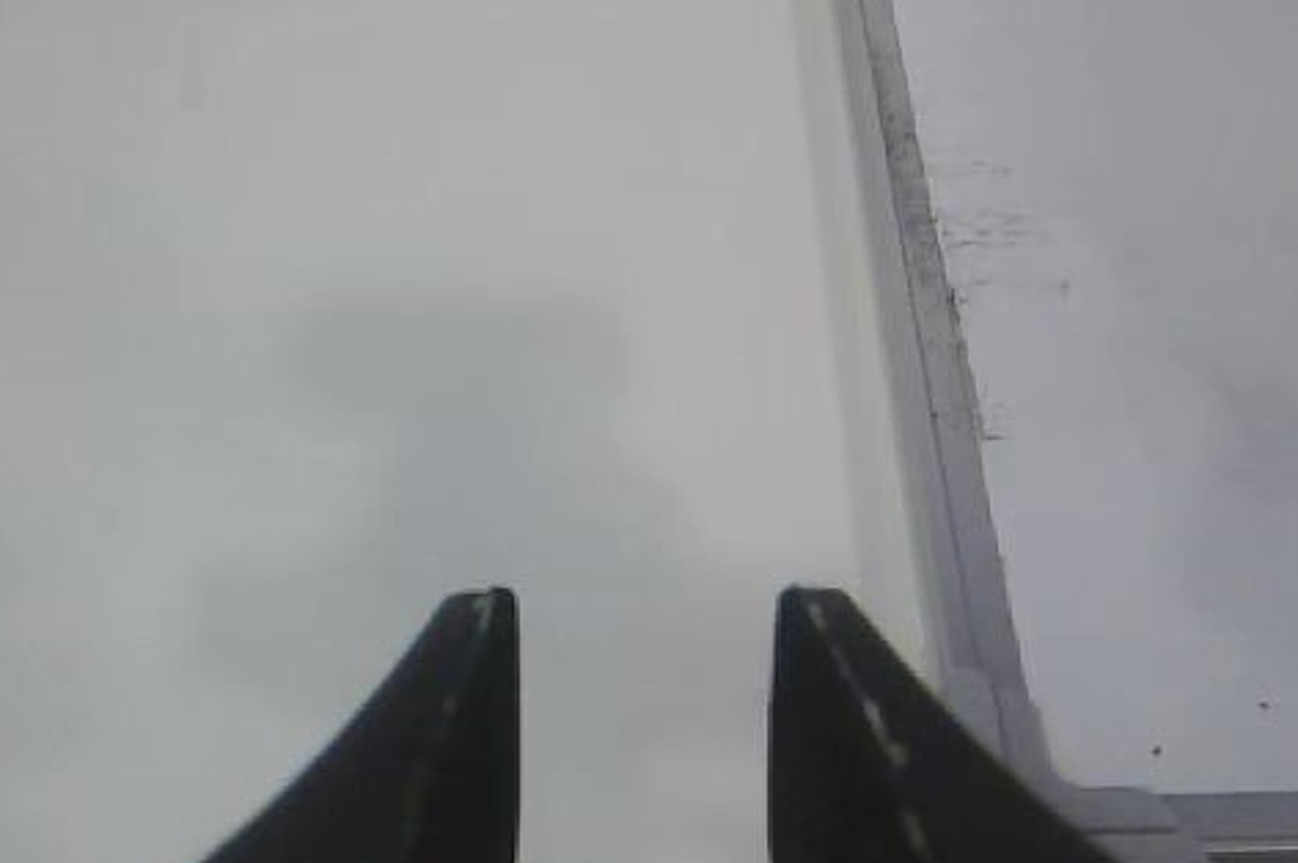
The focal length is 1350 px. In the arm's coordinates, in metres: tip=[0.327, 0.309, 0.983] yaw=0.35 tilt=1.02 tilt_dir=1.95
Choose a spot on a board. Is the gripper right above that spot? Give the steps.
Board: pixel (1225, 240)
Going straight down, the gripper lands: below the picture
Error right in the picture ~ 0.166 m
Error up in the picture ~ 0.221 m
Picture right, in the arm's axes = (cos(yaw), sin(yaw)) = (cos(0.35), sin(0.35)) = (0.939, 0.343)
Picture up, in the arm's axes = (-sin(yaw), cos(yaw)) = (-0.343, 0.939)
Move = error right * picture right + error up * picture up = 0.166 * (0.939, 0.343) + 0.221 * (-0.343, 0.939) = (0.080, 0.264) m
Target = tip + move = (0.327, 0.309) + (0.080, 0.264) = (0.407, 0.573) m
Distance to move = sqrt(0.080**2 + 0.264**2) = 0.276 m
Lined up (within 0.02 m)? 0.276 >= 0.02, so no
